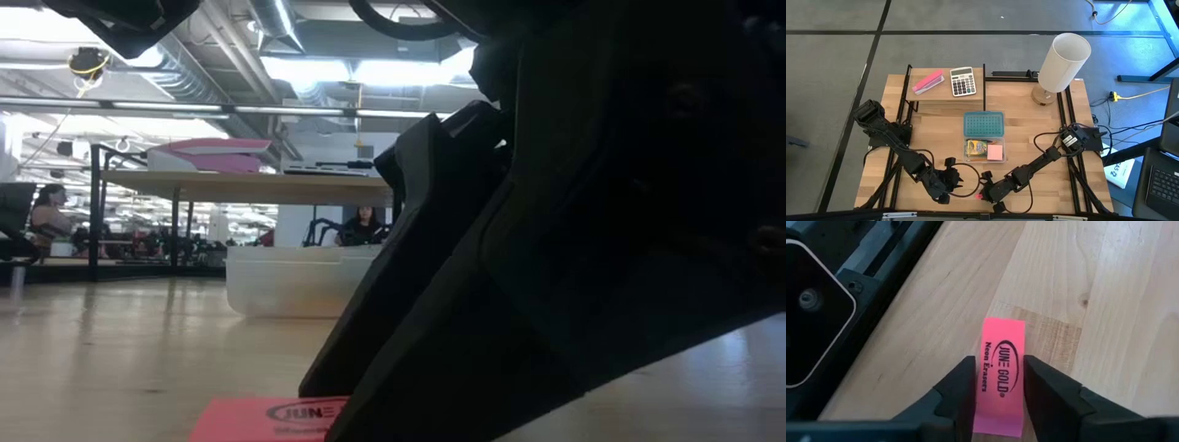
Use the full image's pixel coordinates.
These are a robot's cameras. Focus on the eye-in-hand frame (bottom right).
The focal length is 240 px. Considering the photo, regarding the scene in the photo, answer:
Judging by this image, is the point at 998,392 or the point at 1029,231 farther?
the point at 1029,231

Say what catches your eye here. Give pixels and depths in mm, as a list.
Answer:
- tiny pink eraser (1002, 376): 103 mm

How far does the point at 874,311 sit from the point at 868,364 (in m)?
0.03

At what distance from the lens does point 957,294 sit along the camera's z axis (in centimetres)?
12.9

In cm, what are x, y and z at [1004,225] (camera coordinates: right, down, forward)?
(1.4, -6.6, 15.0)

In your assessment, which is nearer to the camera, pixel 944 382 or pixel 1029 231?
pixel 944 382

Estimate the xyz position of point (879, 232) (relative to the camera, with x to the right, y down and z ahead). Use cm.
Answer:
(-6.1, -5.9, 14.3)

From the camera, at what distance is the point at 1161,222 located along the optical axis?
15.1 cm

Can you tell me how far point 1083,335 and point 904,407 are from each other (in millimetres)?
90

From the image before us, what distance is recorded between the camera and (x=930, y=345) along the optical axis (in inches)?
4.62

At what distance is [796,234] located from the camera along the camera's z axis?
0.08m

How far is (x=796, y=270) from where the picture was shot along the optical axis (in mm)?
78

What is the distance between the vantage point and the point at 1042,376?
8.4 centimetres

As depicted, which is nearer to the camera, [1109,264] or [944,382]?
[944,382]

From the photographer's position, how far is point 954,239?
0.14m

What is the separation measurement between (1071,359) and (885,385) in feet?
0.28

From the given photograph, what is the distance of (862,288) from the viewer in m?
0.12

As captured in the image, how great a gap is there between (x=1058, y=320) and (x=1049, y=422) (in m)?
0.06
